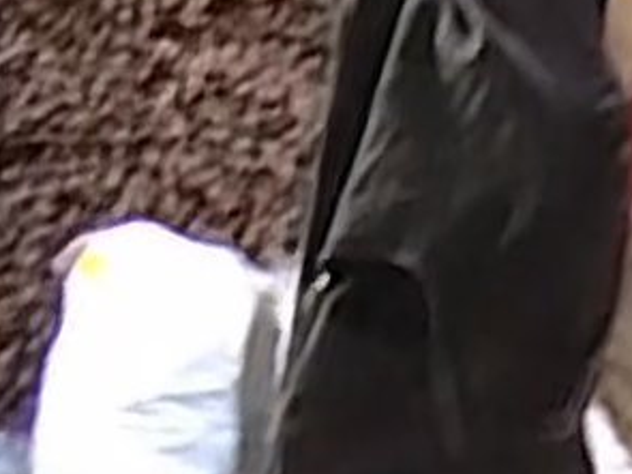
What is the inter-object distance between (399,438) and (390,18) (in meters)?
0.233

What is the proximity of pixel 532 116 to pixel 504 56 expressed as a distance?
0.113 feet

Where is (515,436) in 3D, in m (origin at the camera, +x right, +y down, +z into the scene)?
(0.105, 0.106, 0.887)

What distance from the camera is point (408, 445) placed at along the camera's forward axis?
35.74 inches

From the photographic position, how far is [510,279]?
865mm

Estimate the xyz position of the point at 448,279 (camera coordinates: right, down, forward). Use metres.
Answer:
(0.069, 0.023, 0.878)

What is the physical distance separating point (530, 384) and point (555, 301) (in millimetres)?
48

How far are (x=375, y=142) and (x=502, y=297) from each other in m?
0.111

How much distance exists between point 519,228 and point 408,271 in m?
0.063

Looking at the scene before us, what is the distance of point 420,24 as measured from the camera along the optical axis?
3.015 ft

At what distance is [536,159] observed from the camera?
0.864 meters

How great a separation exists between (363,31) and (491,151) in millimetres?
109

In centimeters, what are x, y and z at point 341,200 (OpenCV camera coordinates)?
(1.4, -2.0, 91.5)

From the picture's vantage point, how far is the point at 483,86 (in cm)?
88.3

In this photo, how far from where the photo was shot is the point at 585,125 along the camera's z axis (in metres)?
0.878

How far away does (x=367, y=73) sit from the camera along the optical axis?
36.55 inches

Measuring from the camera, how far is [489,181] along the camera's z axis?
87.8cm

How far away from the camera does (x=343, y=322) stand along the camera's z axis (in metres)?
0.904
